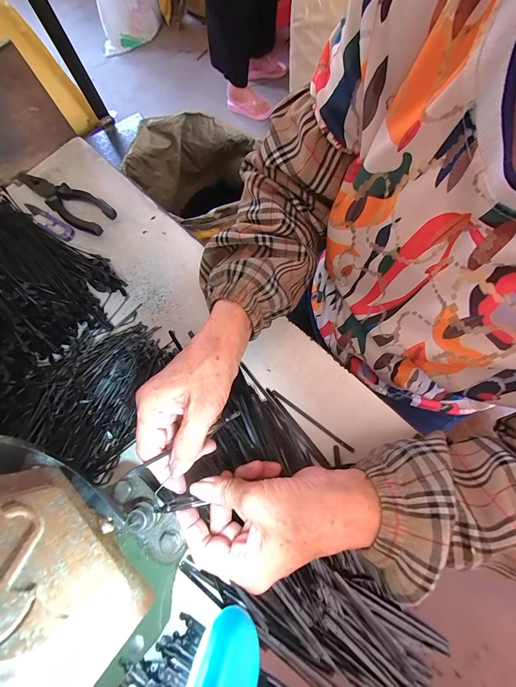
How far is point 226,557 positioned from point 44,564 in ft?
0.430

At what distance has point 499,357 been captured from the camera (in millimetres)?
212

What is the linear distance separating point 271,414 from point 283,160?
0.797ft

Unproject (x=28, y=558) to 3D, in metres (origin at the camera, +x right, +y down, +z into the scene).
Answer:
(-0.085, 0.079, 0.106)

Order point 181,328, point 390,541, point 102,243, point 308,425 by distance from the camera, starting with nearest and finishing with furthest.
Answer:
point 390,541 → point 308,425 → point 181,328 → point 102,243

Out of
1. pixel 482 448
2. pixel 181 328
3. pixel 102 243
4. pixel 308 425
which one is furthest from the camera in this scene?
pixel 102 243

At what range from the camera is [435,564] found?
0.555ft

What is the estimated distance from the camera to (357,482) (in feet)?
0.681

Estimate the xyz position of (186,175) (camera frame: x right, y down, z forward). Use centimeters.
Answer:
(-20.9, -49.3, 84.2)

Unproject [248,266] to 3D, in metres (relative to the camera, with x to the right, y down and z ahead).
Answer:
(-0.009, -0.068, 0.250)

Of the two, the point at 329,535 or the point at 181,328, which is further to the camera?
the point at 181,328

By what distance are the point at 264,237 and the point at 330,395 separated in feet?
0.572

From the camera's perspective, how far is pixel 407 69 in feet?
0.570

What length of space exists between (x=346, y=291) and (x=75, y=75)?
79.18 inches

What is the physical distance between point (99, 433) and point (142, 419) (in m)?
0.123

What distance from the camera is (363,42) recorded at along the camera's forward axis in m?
0.177

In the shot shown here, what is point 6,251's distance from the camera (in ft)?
1.198

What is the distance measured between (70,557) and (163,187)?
835 millimetres

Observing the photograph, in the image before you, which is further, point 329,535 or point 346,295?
point 346,295

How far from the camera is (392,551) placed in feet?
0.587

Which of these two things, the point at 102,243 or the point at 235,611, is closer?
the point at 235,611

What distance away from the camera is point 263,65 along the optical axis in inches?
59.41

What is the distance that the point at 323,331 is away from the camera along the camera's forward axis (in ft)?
1.367
